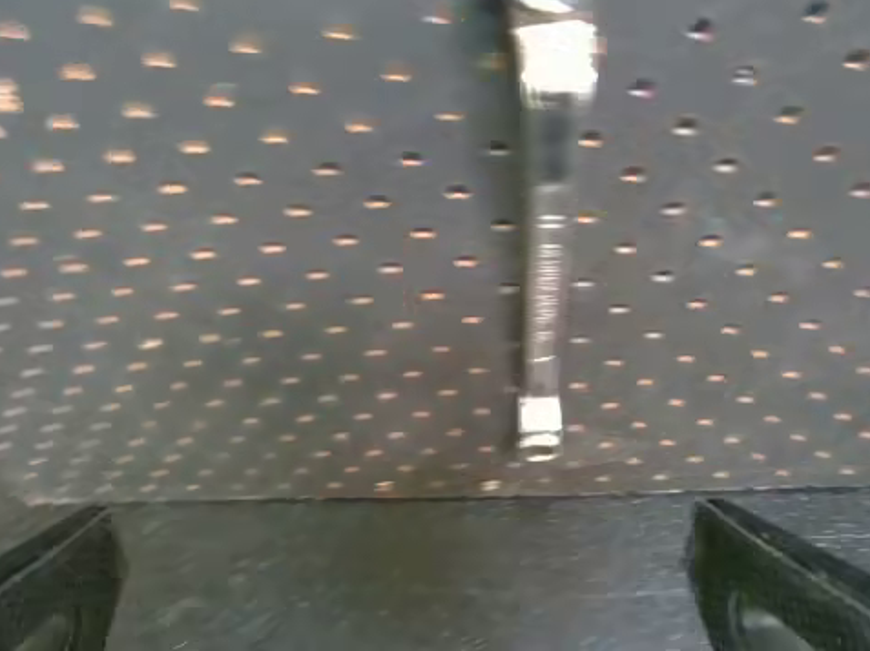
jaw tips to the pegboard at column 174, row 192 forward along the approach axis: 11 cm
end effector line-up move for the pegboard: left: 8 cm; up: 3 cm
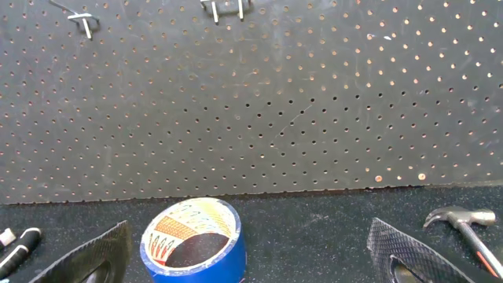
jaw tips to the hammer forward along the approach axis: 13 cm
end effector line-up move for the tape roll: left: 7 cm; down: 16 cm
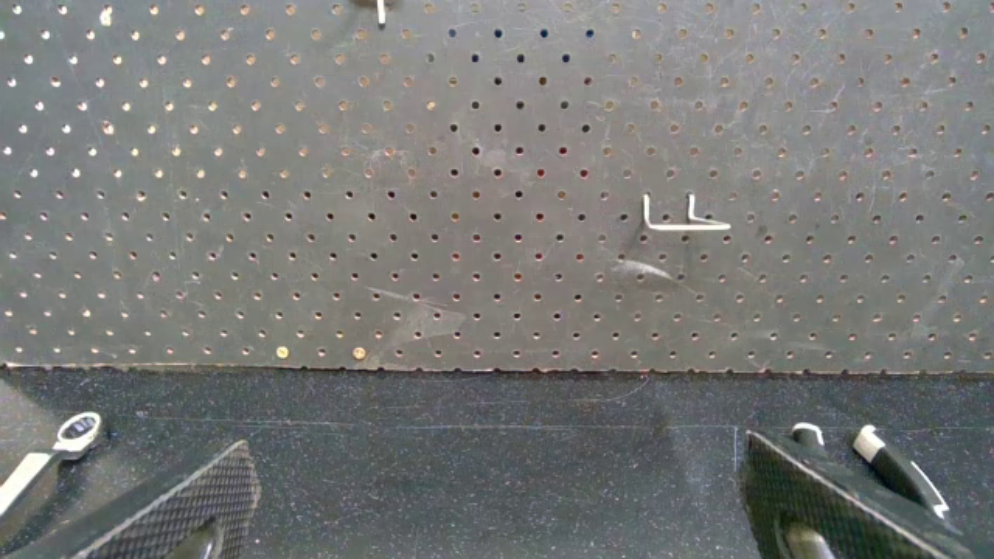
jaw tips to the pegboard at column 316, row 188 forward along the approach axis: 22 cm
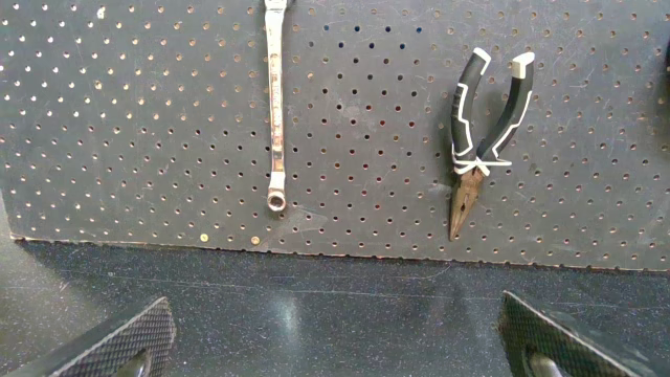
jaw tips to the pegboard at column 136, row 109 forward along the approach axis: 23 cm
